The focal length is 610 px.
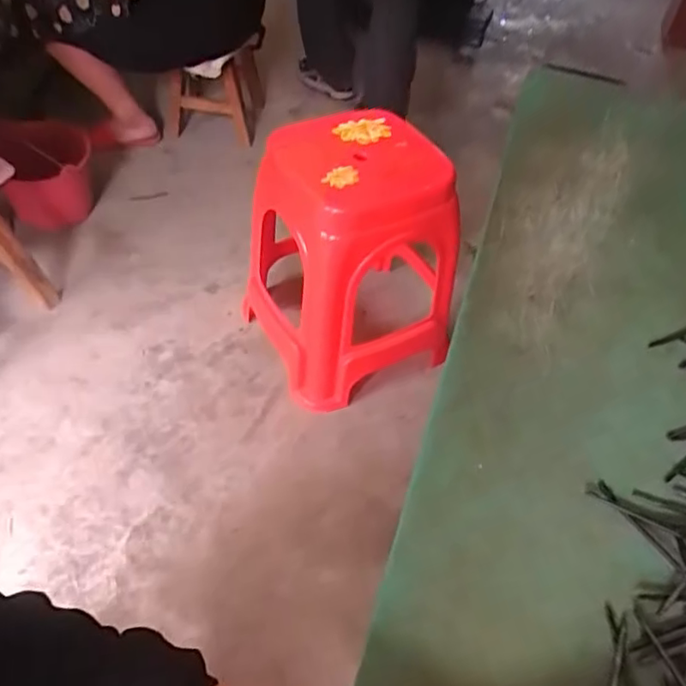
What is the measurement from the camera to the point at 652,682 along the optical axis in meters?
0.442

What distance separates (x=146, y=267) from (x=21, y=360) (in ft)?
1.191

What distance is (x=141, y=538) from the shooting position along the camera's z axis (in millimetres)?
1090

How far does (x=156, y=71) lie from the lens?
64.14 inches

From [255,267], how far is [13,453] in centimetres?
60.3

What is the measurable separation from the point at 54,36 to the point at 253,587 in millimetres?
1364

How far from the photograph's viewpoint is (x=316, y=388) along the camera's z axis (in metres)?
1.277

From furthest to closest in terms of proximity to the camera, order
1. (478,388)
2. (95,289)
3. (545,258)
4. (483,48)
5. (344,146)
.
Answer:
(483,48) > (95,289) > (344,146) > (545,258) > (478,388)

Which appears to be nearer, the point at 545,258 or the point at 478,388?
the point at 478,388

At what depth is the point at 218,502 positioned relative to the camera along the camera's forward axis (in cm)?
112.8

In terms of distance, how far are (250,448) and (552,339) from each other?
0.711 m

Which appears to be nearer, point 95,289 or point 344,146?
point 344,146

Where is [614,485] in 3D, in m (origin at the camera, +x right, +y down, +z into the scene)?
(0.242, 0.127, 0.541)

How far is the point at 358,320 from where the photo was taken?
1.417 meters

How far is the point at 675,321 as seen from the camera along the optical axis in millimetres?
689

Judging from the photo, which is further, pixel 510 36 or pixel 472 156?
pixel 510 36

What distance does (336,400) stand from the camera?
4.172 feet

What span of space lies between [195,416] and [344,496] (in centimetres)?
35.0

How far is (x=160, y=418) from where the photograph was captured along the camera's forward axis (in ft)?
4.096

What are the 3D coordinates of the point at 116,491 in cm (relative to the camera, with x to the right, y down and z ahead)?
(-42.6, 28.0, 114.1)

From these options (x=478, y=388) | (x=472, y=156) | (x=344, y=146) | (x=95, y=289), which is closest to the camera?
(x=478, y=388)

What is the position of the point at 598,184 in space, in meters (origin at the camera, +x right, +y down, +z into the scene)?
(0.355, -0.220, 0.846)

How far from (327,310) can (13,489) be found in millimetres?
694
